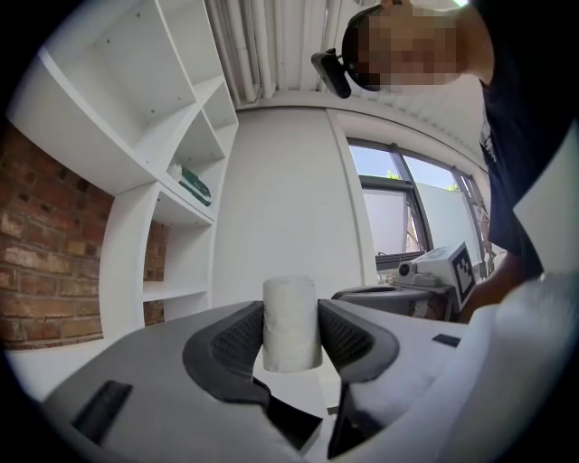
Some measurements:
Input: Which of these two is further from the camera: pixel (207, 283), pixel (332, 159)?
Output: pixel (332, 159)
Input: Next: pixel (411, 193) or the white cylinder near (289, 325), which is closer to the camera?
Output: the white cylinder near (289, 325)
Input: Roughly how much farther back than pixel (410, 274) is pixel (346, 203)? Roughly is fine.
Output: 78 centimeters
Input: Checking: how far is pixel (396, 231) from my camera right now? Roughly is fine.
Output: 133 centimeters
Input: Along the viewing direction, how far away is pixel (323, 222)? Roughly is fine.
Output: 89 centimeters
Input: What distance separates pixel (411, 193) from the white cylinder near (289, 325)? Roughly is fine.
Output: 201 centimeters
